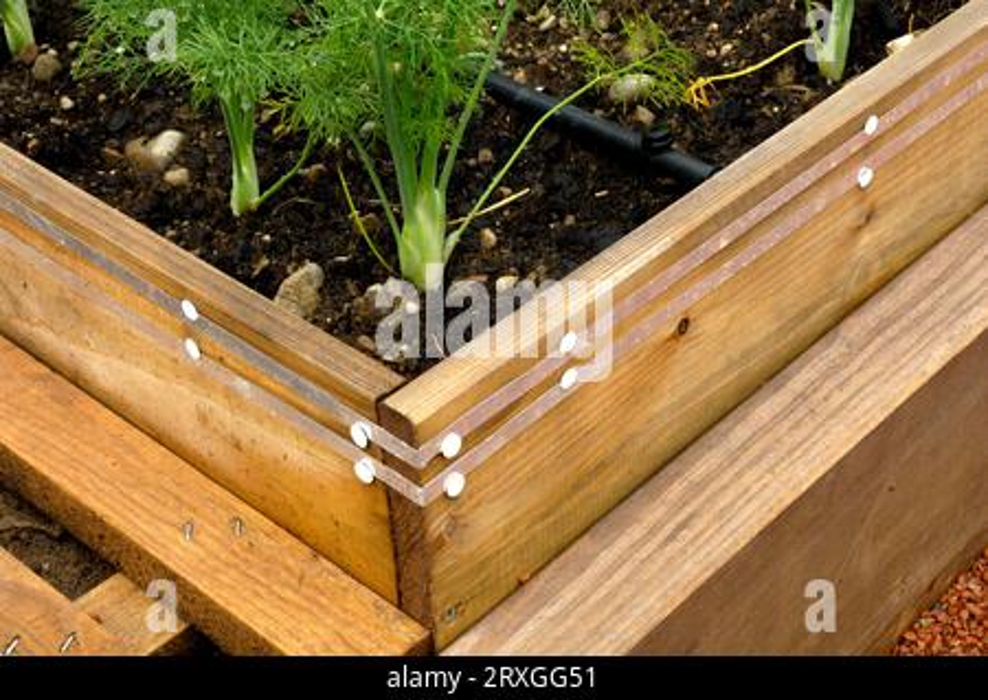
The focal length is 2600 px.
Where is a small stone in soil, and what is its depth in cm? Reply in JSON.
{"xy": [154, 150], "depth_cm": 208.9}
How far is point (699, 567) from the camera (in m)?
1.83
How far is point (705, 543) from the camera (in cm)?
184.2
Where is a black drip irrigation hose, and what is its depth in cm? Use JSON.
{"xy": [604, 132], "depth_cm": 209.2}
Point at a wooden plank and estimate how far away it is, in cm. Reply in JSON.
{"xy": [132, 617], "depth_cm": 185.0}
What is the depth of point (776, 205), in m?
1.86
